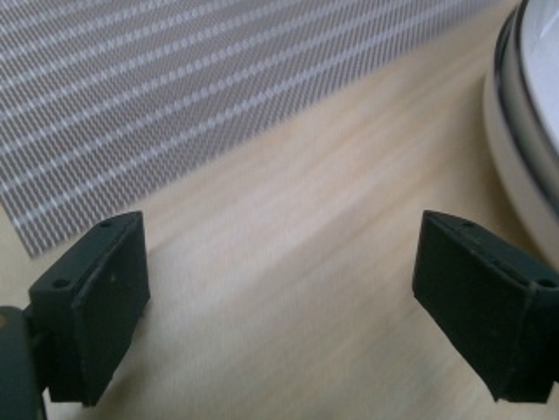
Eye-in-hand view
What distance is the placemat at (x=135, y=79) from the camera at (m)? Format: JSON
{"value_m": 0.134}
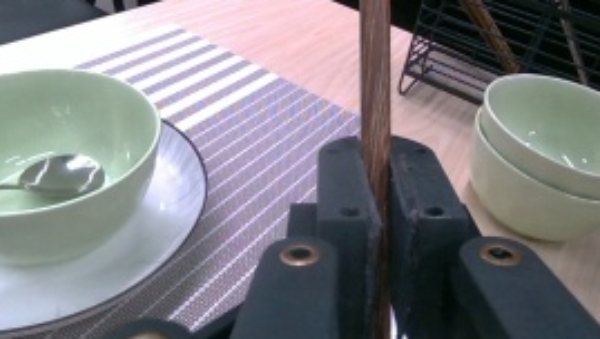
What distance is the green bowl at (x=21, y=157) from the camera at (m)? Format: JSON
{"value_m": 0.299}
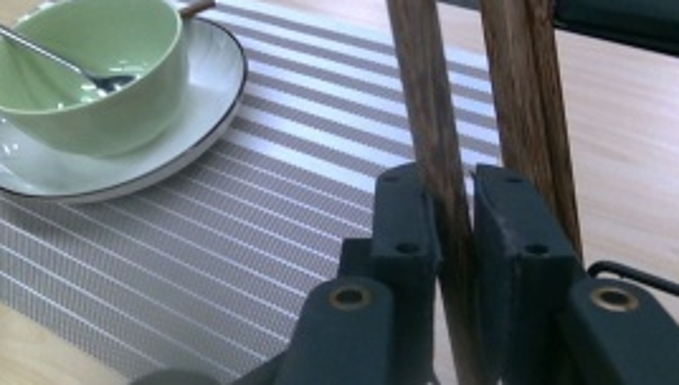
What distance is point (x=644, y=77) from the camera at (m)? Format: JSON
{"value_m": 0.363}
